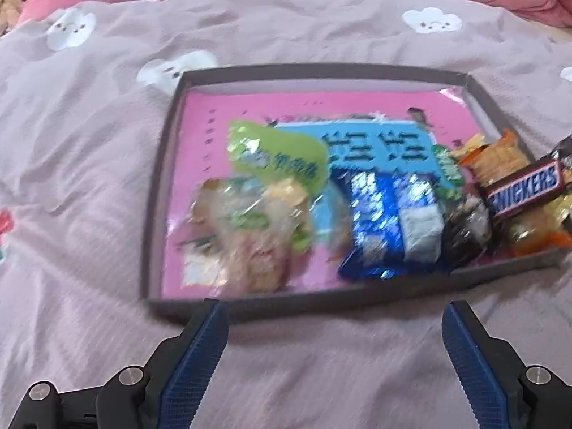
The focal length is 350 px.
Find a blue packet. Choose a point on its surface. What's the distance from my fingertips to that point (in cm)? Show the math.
Where the fingertips would meet: at (338, 303), depth ≈ 13.1 cm
Blue packet: at (394, 211), depth ≈ 18.3 cm
Ahead = object depth − fingertip depth = 18.3 − 13.1 = 5.2 cm
Right of the fingertips ≈ 3.0 cm
Down from the fingertips ≈ -3.5 cm
Total distance = √(ahead² + right² + down²) = √(5.2² + 3.0² + (-3.5)²) = 6.9 cm
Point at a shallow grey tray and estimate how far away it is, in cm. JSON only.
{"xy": [350, 295], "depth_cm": 18.7}
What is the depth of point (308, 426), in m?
0.16
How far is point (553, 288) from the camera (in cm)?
22.5
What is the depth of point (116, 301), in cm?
16.6
